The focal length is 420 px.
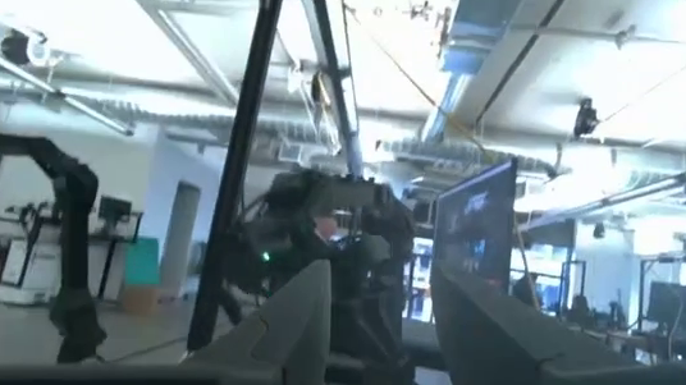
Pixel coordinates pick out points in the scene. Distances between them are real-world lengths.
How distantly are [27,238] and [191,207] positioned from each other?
6.127 feet

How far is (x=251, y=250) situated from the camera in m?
0.449

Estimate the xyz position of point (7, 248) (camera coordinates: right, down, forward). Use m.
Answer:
(-3.855, 0.647, 4.714)

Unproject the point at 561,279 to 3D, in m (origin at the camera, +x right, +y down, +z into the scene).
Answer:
(2.675, 1.068, 4.994)

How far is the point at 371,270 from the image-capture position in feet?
1.616

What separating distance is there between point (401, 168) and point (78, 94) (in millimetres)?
4124

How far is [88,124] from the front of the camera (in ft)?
18.042

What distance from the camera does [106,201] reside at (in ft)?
17.481

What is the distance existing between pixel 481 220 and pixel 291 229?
0.877 meters

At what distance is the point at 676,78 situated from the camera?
346.5cm

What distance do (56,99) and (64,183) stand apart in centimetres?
564.1

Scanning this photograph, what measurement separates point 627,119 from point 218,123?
15.113 ft

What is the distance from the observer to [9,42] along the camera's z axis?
4.357 metres

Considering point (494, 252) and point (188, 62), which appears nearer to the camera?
point (494, 252)

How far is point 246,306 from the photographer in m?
0.792

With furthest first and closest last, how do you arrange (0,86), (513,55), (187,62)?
1. (0,86)
2. (187,62)
3. (513,55)

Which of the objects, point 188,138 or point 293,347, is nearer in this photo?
point 293,347

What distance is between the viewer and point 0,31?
4303 millimetres

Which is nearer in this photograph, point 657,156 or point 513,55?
point 513,55

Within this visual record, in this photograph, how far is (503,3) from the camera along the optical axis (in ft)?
8.665

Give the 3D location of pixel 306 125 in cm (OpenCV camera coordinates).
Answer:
(-44.6, -80.9, 508.3)

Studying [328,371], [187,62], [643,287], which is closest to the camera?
[328,371]

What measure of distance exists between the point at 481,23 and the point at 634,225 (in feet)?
12.165
